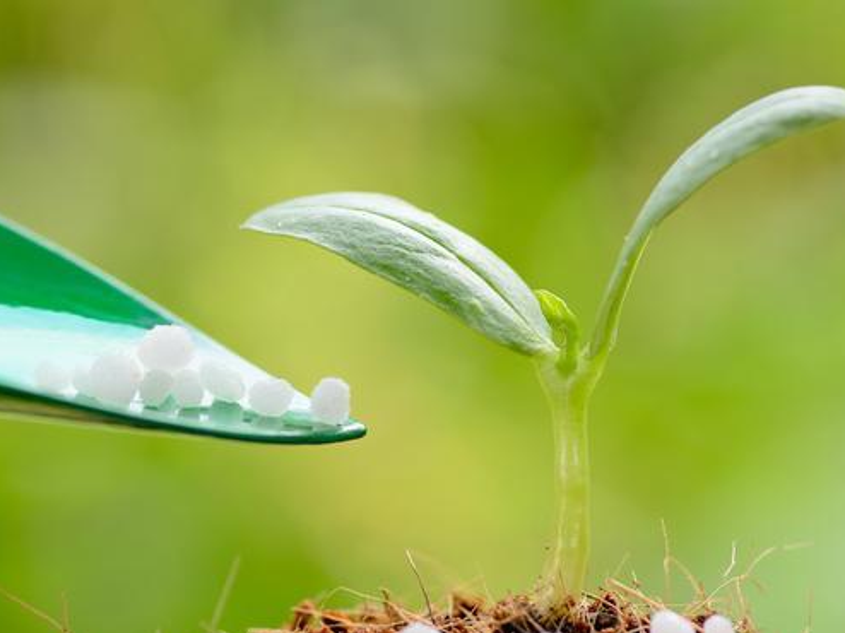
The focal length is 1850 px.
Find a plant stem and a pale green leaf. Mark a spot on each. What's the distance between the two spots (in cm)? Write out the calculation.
Plant stem: at (568, 479), depth ≈ 13.6 cm
Pale green leaf: at (418, 260), depth ≈ 13.4 cm
Gap in the image plane ≈ 2.0 cm
Depth gap = 13.6 − 13.4 = 0.2 cm
Straight-line distance = √(gap in the image plane² + depth gap²) = √(2.0² + 0.2²) = 2.0 cm
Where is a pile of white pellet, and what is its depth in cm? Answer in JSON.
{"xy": [182, 380], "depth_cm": 12.8}
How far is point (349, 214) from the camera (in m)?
0.136
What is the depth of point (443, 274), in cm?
13.4
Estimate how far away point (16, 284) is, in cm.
14.4
